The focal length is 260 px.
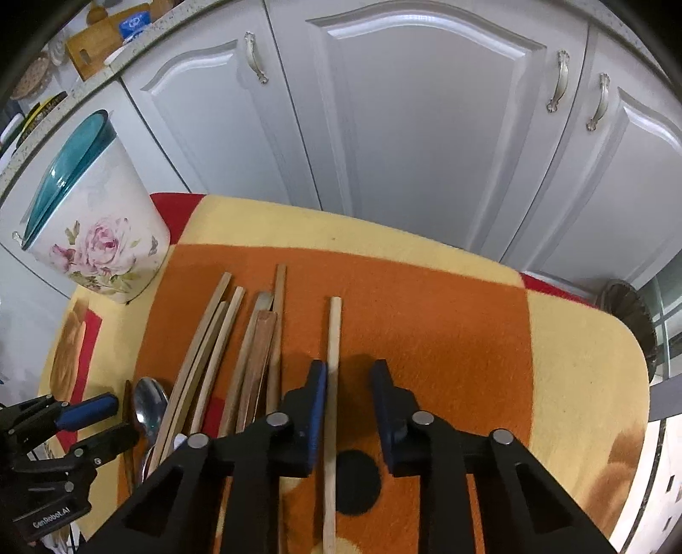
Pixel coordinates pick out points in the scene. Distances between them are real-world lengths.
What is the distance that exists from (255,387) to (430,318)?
0.10 metres

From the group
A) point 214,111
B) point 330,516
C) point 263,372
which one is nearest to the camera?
point 330,516

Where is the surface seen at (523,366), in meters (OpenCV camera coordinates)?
(0.096, 0.034, 0.113)

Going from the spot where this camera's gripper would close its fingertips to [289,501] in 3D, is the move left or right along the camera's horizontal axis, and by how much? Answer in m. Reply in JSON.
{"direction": "left", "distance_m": 0.028}

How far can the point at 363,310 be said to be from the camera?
0.461 feet

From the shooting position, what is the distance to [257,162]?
0.51 meters

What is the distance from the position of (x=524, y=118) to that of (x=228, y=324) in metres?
0.44

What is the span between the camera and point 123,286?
0.16 meters

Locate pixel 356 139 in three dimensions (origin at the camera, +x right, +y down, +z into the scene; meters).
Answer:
(0.023, -0.285, 0.397)

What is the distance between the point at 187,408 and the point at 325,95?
0.45 m

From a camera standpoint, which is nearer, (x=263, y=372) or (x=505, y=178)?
(x=263, y=372)

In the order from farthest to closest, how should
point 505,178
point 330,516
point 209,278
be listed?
point 505,178 > point 209,278 > point 330,516

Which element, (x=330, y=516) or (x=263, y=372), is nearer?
(x=330, y=516)

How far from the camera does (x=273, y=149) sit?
0.47 m

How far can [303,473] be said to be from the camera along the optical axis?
0.209ft

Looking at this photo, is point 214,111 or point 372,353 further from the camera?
point 214,111

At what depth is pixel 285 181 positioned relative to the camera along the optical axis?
0.55 m

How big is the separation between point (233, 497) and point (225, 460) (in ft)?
0.06

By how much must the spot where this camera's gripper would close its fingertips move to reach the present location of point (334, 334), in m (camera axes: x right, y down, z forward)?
(-0.006, -0.020, 0.004)

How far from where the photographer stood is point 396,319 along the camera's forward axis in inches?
5.35

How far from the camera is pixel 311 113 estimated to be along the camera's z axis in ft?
1.20

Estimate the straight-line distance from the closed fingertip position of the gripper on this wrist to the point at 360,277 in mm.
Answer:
55

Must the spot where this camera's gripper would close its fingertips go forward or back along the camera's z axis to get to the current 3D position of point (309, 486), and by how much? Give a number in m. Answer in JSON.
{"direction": "back", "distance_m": 0.025}

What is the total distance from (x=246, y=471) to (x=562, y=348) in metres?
0.16

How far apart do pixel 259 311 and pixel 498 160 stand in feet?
1.39

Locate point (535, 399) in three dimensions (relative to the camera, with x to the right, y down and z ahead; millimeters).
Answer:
(101, 51, 104)

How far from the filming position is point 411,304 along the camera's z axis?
0.14m
